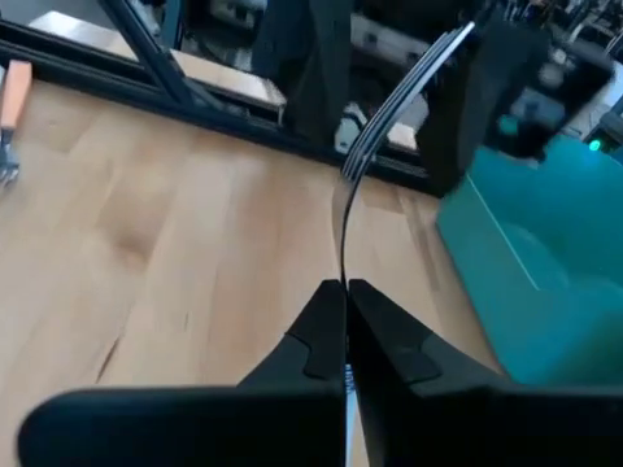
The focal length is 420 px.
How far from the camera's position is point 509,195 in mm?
486

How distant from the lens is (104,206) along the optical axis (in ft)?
1.020

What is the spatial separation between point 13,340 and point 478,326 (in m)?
0.334

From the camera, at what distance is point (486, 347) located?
0.347m

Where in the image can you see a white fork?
[393, 96]

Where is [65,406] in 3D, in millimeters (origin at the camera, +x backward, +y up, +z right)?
(-35, -15, -21)

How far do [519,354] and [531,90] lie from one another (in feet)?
0.678

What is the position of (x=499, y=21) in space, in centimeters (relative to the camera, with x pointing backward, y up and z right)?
(-15.8, 7.9, 6.9)

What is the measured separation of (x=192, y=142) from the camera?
0.420m

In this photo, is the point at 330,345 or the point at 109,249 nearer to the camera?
the point at 330,345

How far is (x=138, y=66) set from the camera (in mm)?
450

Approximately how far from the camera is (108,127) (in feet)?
1.267

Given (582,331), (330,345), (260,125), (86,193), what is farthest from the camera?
(260,125)

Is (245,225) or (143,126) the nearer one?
(245,225)

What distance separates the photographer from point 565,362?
0.953 ft

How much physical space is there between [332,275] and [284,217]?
0.073 meters

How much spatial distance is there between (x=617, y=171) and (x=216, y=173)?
406 mm

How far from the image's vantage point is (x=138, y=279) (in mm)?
274
